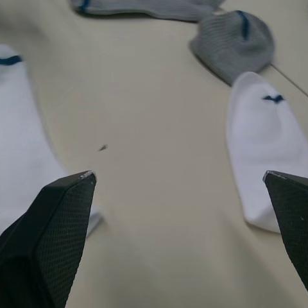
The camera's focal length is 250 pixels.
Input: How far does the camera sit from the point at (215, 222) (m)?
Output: 0.173
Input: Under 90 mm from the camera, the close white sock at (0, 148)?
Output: Nope.
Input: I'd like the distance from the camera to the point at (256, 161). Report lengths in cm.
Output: 19.8
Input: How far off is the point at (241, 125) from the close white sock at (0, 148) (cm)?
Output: 19.1
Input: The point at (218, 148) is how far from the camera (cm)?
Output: 21.5
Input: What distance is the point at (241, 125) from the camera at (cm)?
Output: 22.1
